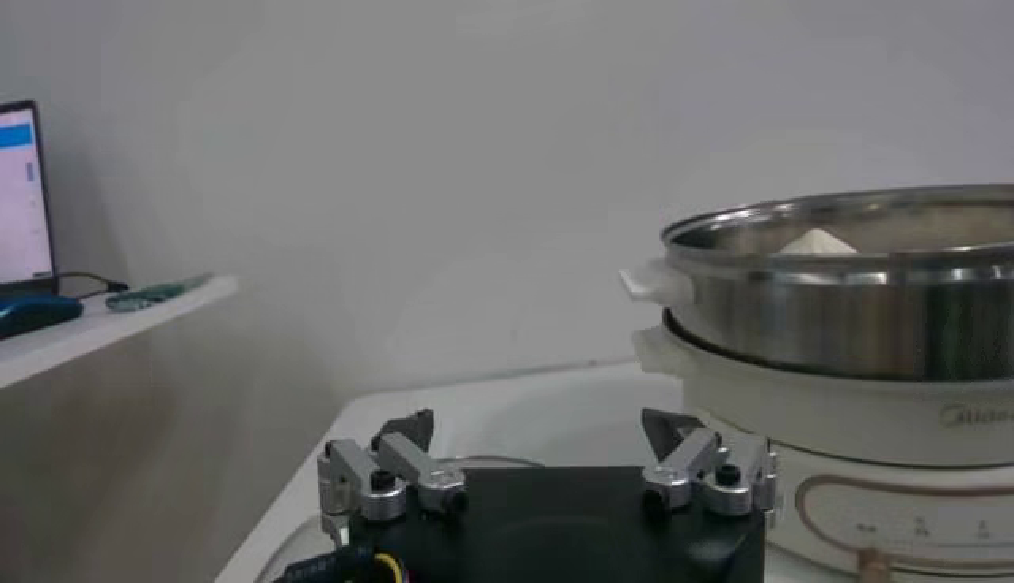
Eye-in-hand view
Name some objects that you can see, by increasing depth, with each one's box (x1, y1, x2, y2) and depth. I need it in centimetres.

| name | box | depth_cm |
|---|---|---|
| stainless steel steamer pot | [621, 185, 1014, 382] | 26.8 |
| white electric cooker | [634, 325, 1014, 581] | 29.5 |
| blue computer mouse | [0, 295, 84, 339] | 45.6 |
| laptop | [0, 101, 57, 296] | 65.6 |

